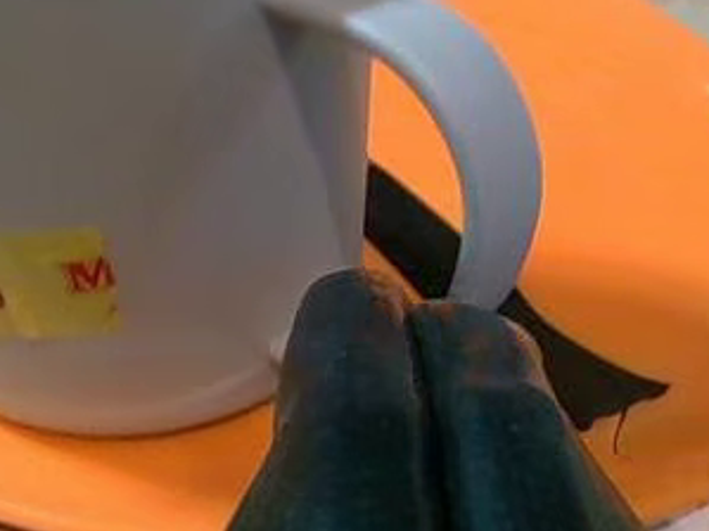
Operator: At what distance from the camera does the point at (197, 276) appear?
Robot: 13.3 cm
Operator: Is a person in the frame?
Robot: no
